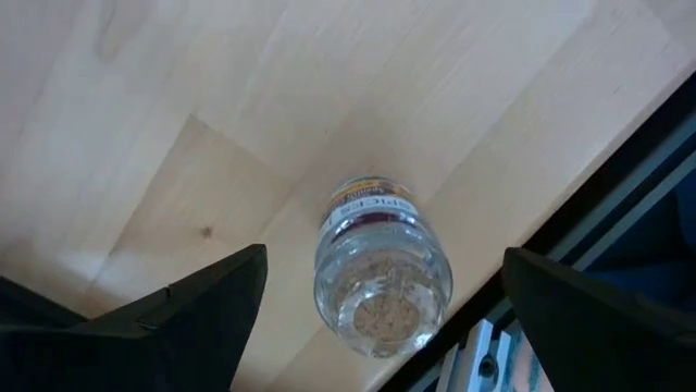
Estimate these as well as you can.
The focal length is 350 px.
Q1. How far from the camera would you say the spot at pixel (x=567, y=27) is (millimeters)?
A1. 125

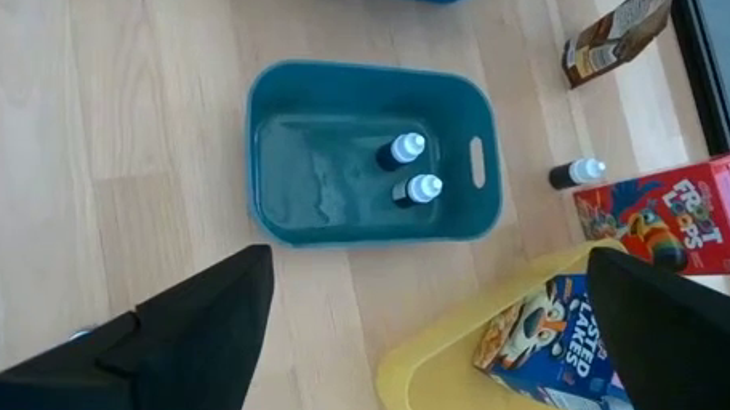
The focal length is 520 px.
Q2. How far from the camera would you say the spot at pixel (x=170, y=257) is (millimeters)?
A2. 308

